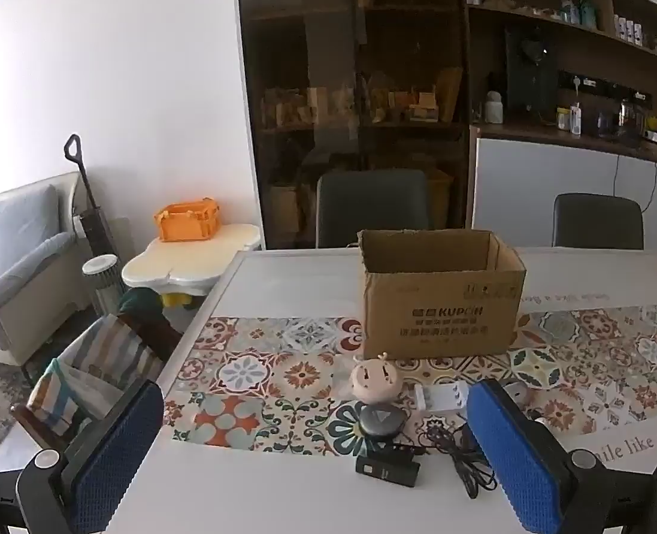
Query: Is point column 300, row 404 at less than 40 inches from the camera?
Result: yes
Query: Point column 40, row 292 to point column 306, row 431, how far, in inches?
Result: approx. 71.6 inches
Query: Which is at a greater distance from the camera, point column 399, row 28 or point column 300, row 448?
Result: point column 399, row 28
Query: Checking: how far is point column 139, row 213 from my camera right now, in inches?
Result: approx. 74.6 inches
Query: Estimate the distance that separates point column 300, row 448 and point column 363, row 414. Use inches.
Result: approx. 3.5 inches
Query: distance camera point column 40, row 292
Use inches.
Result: approx. 58.7 inches
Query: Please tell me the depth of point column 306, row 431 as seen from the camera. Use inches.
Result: approx. 17.0 inches
